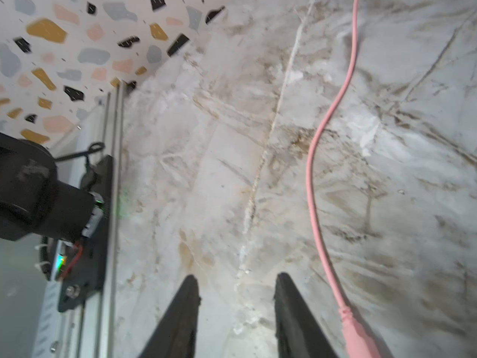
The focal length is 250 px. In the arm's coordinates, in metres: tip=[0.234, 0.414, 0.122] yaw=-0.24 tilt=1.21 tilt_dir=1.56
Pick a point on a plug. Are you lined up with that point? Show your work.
Plug: at (359, 341)
Spot straight below the gripper: (316, 317)
Offset right in the image ≈ 0.025 m
Offset up in the image ≈ -0.012 m
Image right, in the arm's axes = (cos(yaw), sin(yaw)) = (cos(-0.24), sin(-0.24)) = (0.971, -0.238)
Image up, in the arm's axes = (-sin(yaw), cos(yaw)) = (0.238, 0.971)
Move = offset right · image right + offset up · image up = 0.025 · (0.971, -0.238) + (-0.012) · (0.238, 0.971) = (0.021, -0.018) m
New position = tip + move = (0.234, 0.414) + (0.021, -0.018) = (0.255, 0.396) m
Length of the move = √(0.021² + (-0.018)²) = 0.028 m
Lined up (within 0.02 m)? 0.028 ≥ 0.02, so no
